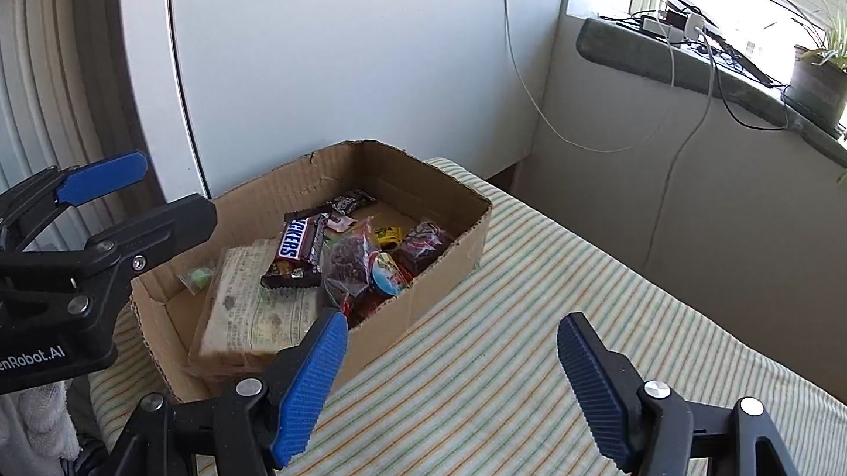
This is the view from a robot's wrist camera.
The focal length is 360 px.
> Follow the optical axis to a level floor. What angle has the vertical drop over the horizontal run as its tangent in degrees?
42°
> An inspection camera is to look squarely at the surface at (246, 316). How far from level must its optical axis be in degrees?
85°
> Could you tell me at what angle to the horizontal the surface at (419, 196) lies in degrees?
83°
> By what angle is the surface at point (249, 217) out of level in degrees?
80°
